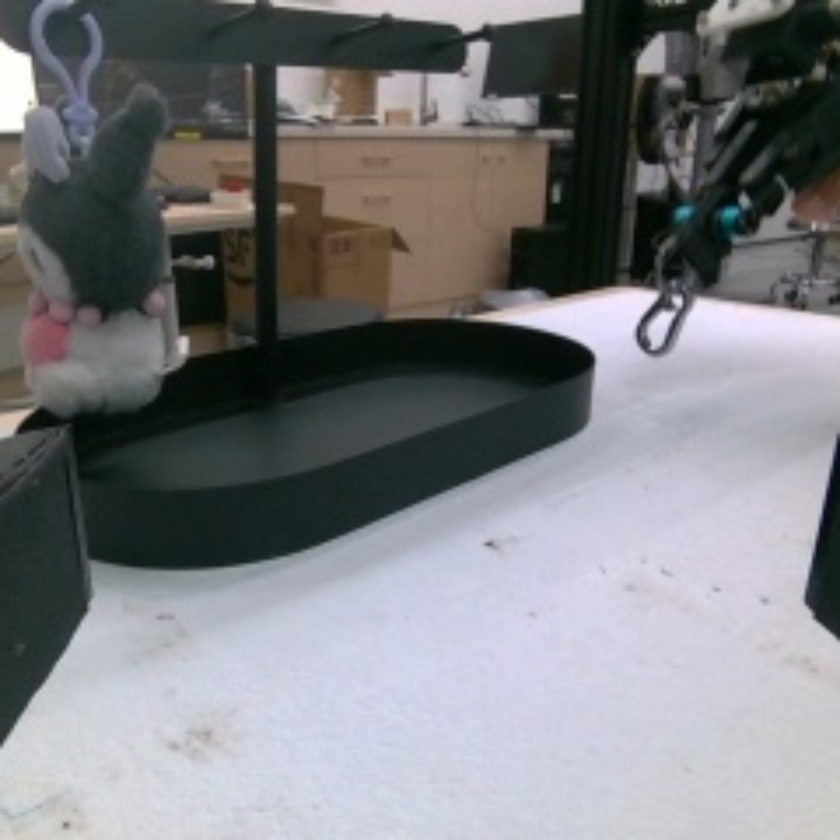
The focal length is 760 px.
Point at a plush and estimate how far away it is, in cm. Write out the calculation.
Position in the image: (99, 344)
Edge pixels: (89, 144), (104, 410)
Apparent size = √((104 - 89)² + (410 - 144)²) = 266 px
Actual size ≈ 10.3 cm
Distance = focal length × actual size / apparent size = 760 × 10.3 / 266 = 29.4 cm
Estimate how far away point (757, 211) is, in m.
0.389
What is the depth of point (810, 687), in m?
0.200
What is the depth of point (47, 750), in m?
0.181
